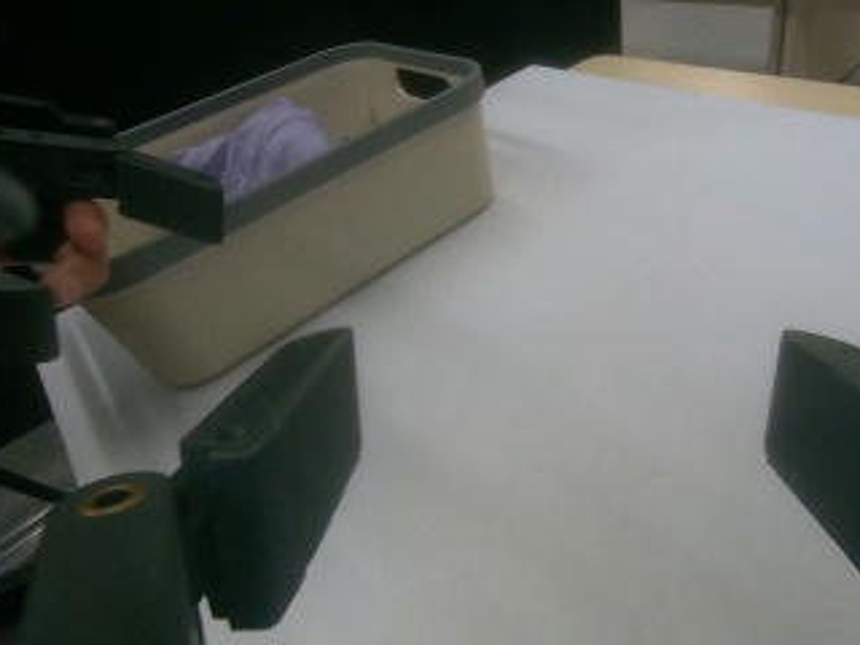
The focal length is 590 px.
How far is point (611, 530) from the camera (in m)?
0.22
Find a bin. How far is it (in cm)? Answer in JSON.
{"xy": [331, 229], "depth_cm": 33.2}
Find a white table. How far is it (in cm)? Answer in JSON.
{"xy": [692, 253], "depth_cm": 32.9}
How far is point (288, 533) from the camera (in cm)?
6.0
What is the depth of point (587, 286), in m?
0.33
